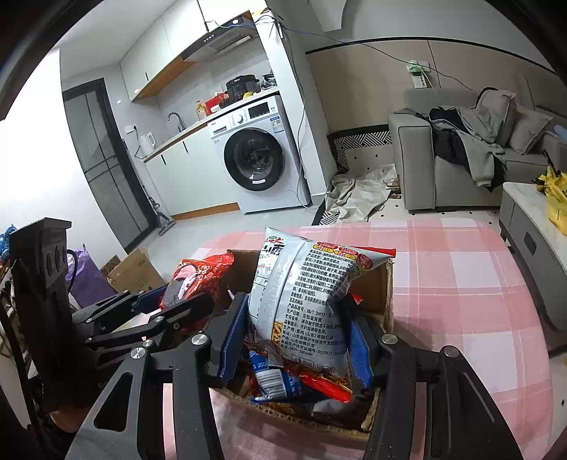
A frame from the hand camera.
Do you see a cardboard carton anywhere? Write 1 for yes and 0 for no. 1
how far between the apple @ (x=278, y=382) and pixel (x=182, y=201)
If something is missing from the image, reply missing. missing
Identify the one closer to the camera: pixel (x=343, y=124) or pixel (x=421, y=316). pixel (x=421, y=316)
Where in the image can you see the white-and-grey noodle snack bag? If something is missing from the image, reply missing. (x=301, y=294)
